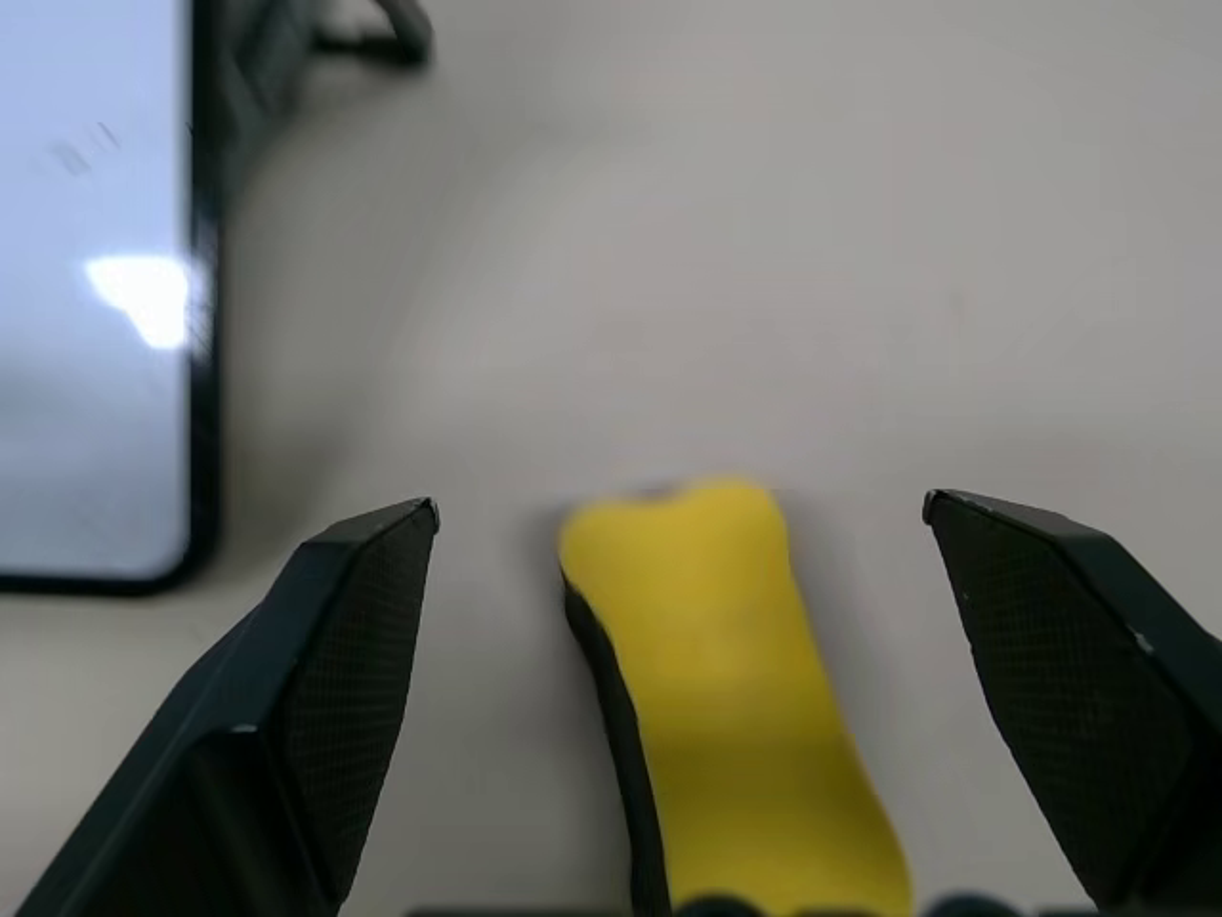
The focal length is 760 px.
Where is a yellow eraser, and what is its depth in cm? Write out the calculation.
Position in the image: (736, 688)
Edge pixels: (642, 745), (829, 684)
Span in the image = √((829 - 642)² + (745 - 684)²) = 197 px
Real span ≈ 3.4 cm
Distance from the camera = focal length × real span / span in the image = 760 × 3.4 / 197 = 13.1 cm
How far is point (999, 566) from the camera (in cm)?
8.6
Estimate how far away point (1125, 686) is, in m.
0.066
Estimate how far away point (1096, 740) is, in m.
0.071
